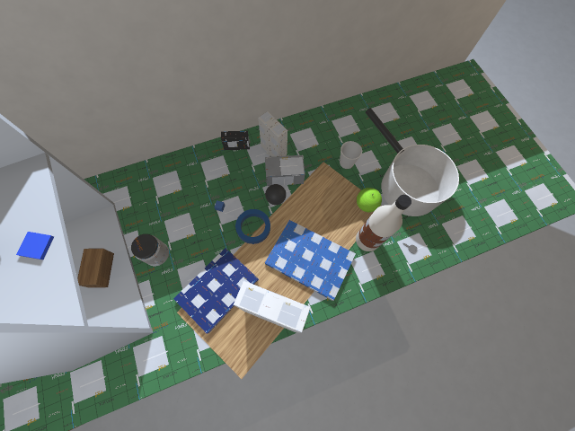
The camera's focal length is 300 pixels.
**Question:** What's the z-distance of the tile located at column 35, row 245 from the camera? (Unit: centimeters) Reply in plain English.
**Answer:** 59.6 centimeters, roughly.

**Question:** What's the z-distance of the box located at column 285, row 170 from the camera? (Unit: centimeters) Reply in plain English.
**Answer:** 95.4 centimeters, roughly.

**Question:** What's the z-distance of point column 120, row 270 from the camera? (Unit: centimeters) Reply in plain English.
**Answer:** 88.7 centimeters, roughly.

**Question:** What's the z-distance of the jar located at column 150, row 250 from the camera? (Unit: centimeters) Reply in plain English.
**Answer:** 82.3 centimeters, roughly.

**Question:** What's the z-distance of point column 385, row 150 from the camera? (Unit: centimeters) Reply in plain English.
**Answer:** 107.3 centimeters, roughly.

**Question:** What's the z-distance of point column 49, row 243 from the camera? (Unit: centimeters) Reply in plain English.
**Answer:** 60.4 centimeters, roughly.

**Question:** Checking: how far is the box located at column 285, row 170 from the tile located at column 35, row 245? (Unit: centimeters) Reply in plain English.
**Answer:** About 63.7 centimeters apart.

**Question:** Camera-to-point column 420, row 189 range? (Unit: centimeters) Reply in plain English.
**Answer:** About 101.6 centimeters from the camera.

